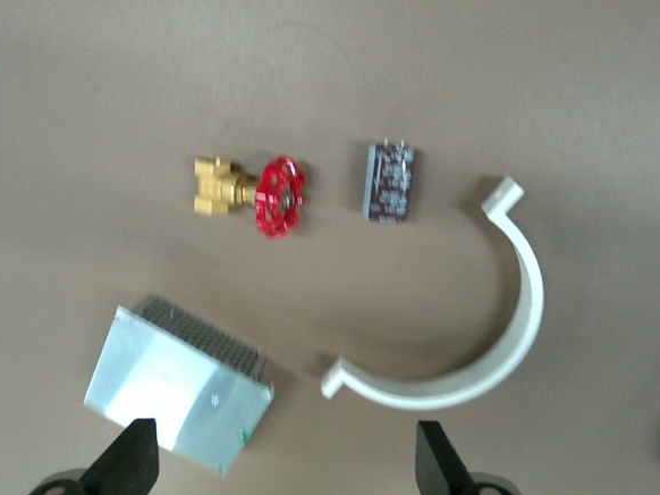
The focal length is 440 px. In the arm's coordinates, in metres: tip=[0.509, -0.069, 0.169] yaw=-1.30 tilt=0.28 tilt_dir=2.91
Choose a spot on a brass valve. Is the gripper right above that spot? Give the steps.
Brass valve: at (226, 187)
Spot straight below the gripper: (331, 284)
Offset right in the image ~ -0.066 m
Offset up in the image ~ 0.075 m
Image right, in the arm's axes = (cos(yaw), sin(yaw)) = (cos(-1.30), sin(-1.30)) = (0.267, -0.964)
Image up, in the arm's axes = (-sin(yaw), cos(yaw)) = (0.964, 0.267)
Move = offset right * image right + offset up * image up = -0.066 * (0.267, -0.964) + 0.075 * (0.964, 0.267) = (0.055, 0.084) m
Goal = tip + move = (0.509, -0.069) + (0.055, 0.084) = (0.564, 0.015) m
Distance to move = sqrt(0.055**2 + 0.084**2) = 0.100 m
Lined up (within 0.02 m)? 0.100 >= 0.02, so no
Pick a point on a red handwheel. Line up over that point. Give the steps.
Red handwheel: at (279, 198)
Spot straight below the gripper: (331, 284)
Offset right in the image ~ -0.027 m
Offset up in the image ~ 0.071 m
Image right, in the arm's axes = (cos(yaw), sin(yaw)) = (cos(-1.30), sin(-1.30)) = (0.267, -0.964)
Image up, in the arm's axes = (-sin(yaw), cos(yaw)) = (0.964, 0.267)
Move = offset right * image right + offset up * image up = -0.027 * (0.267, -0.964) + 0.071 * (0.964, 0.267) = (0.061, 0.045) m
Goal = tip + move = (0.509, -0.069) + (0.061, 0.045) = (0.570, -0.024) m
Distance to move = sqrt(0.061**2 + 0.045**2) = 0.076 m
Lined up already (within 0.02 m)? 0.076 >= 0.02, so no
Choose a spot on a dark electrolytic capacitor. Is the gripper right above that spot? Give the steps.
Dark electrolytic capacitor: at (390, 164)
Spot straight below the gripper: (331, 284)
Offset right in the image ~ 0.039 m
Offset up in the image ~ 0.090 m
Image right, in the arm's axes = (cos(yaw), sin(yaw)) = (cos(-1.30), sin(-1.30)) = (0.267, -0.964)
Image up, in the arm's axes = (-sin(yaw), cos(yaw)) = (0.964, 0.267)
Move = offset right * image right + offset up * image up = 0.039 * (0.267, -0.964) + 0.090 * (0.964, 0.267) = (0.097, -0.014) m
Goal = tip + move = (0.509, -0.069) + (0.097, -0.014) = (0.606, -0.083) m
Distance to move = sqrt(0.097**2 + (-0.014)**2) = 0.098 m
Lined up (within 0.02 m)? 0.098 >= 0.02, so no
